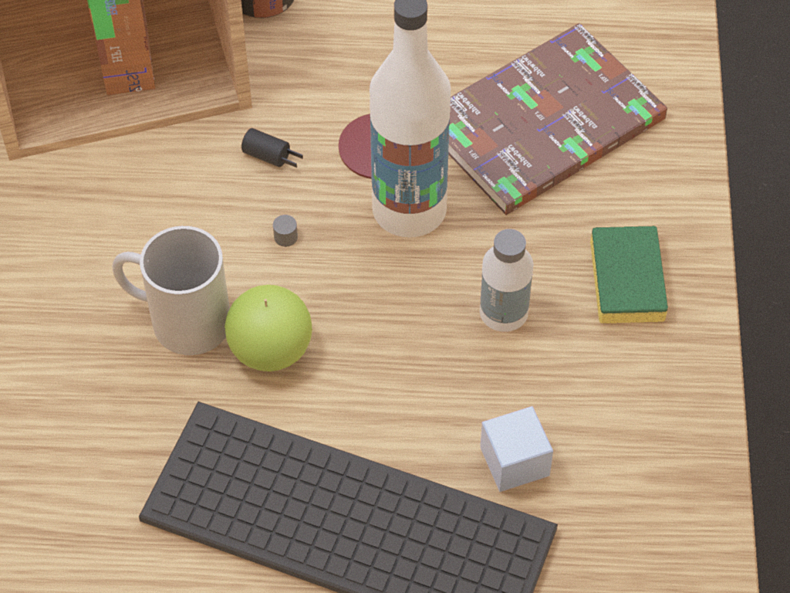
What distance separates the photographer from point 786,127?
3.071 m

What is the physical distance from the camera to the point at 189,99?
6.323ft

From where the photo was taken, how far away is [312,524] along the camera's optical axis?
64.94 inches

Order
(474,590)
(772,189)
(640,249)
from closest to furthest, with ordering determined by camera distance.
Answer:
(474,590) → (640,249) → (772,189)

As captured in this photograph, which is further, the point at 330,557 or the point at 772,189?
the point at 772,189

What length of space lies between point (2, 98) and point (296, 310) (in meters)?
0.380

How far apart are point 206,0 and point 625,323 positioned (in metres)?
0.598

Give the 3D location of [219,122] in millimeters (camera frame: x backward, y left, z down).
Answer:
(-1927, 185, -184)

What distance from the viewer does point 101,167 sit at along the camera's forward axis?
1895 millimetres

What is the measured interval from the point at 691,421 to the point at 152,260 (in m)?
0.533

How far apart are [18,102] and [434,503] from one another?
64.3 centimetres

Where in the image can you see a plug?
(268, 148)

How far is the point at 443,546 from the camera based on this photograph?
5.368 feet

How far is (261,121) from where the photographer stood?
1.927 meters

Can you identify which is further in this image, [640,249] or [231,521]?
[640,249]

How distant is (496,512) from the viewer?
1655 millimetres

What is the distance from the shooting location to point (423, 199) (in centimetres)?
179.5

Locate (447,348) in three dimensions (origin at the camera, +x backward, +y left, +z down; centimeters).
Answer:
(-177.1, -5.1, 5.1)

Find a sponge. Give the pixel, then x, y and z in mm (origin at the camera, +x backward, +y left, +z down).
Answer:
[628, 274], at (-1789, -229, -22)
